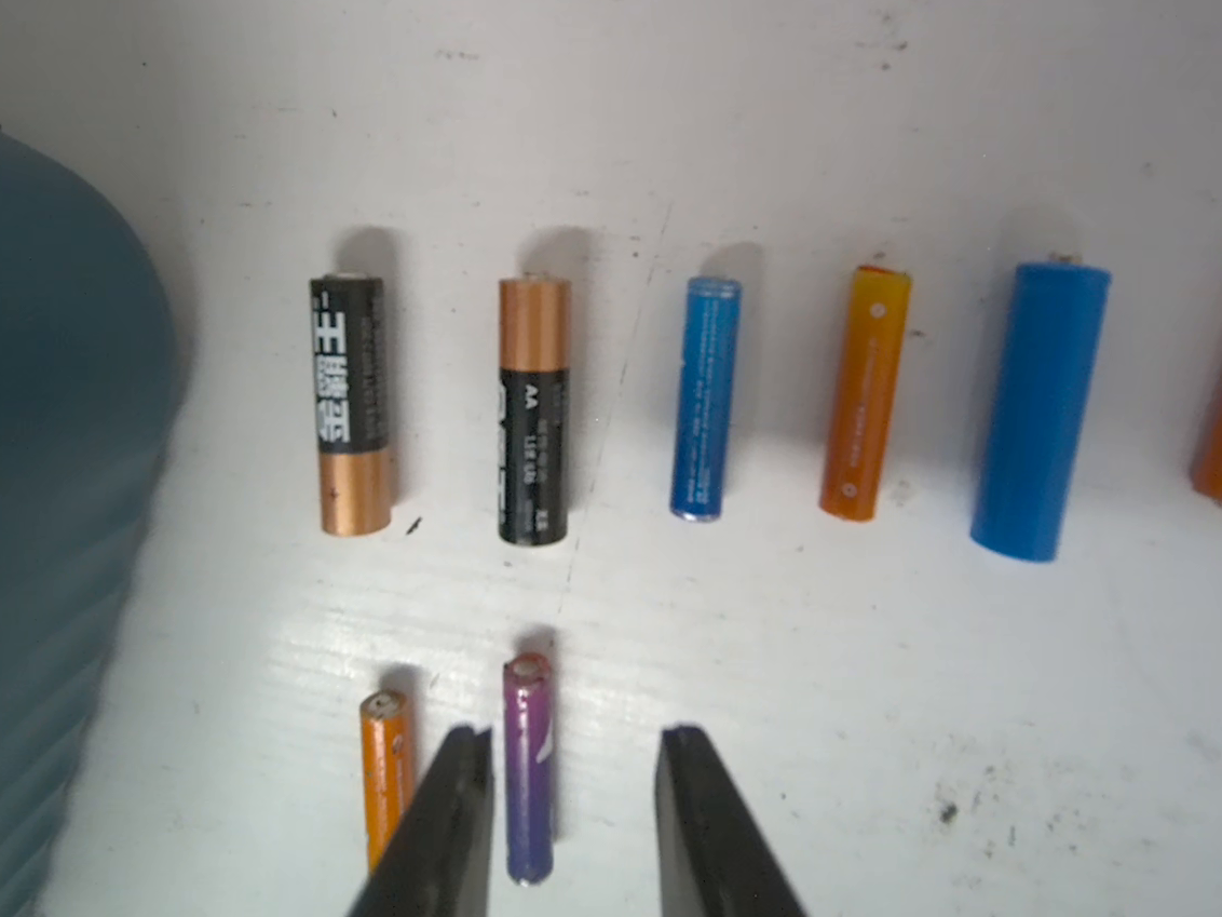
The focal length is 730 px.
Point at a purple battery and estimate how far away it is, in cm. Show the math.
Position in the image: (529, 674)
Endpoints: (527, 652), (531, 883)
Apparent size = √((531 - 527)² + (883 - 652)²) = 231 px
Real size ≈ 4.6 cm
Depth = focal length × real size / apparent size = 730 × 4.6 / 231 = 14.5 cm
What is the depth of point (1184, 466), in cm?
13.5
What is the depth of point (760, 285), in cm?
14.1
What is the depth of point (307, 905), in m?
0.17
